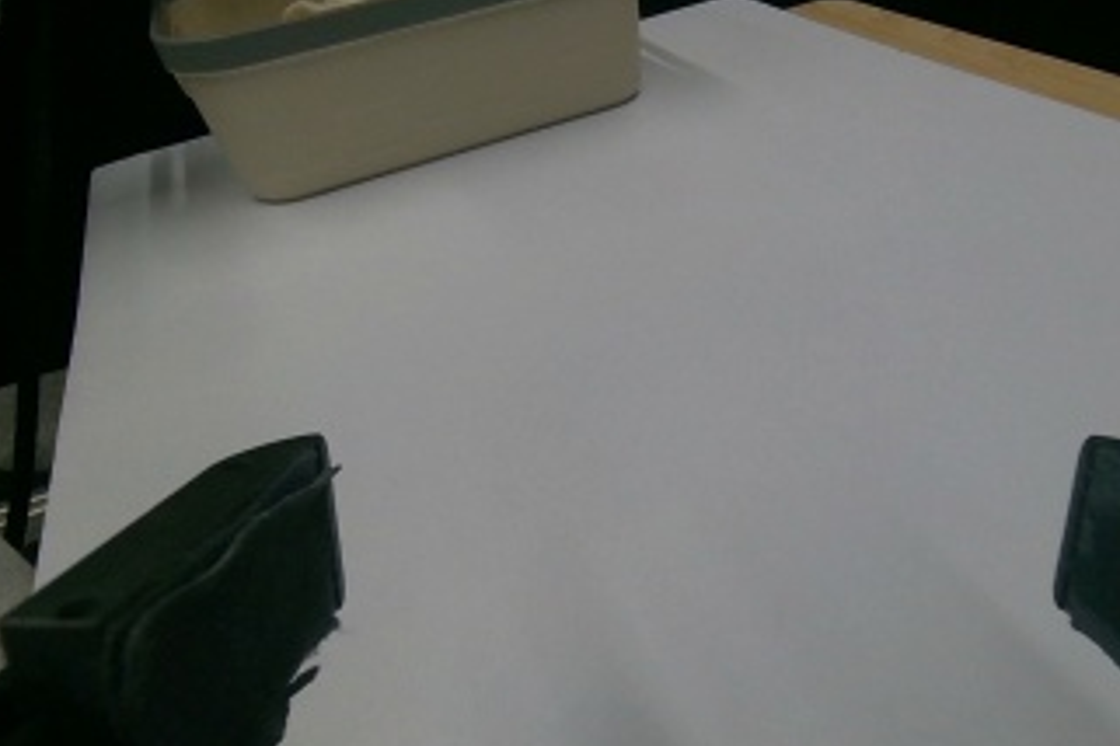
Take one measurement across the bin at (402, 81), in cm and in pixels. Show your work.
Real size ≈ 23.7 cm
Edges: (193, 97), (629, 97)
Apparent size = 629 - 193 = 436 px
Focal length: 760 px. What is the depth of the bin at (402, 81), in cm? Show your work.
Distance from the camera = focal length * real size / apparent size = 760 * 23.7 / 436 = 41.3 cm
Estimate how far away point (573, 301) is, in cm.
31.7
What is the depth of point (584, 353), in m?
0.290
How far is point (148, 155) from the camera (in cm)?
49.6
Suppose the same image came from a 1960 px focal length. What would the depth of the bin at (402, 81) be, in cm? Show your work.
Distance from the camera = focal length * real size / apparent size = 1960 * 23.7 / 436 = 106.5 cm
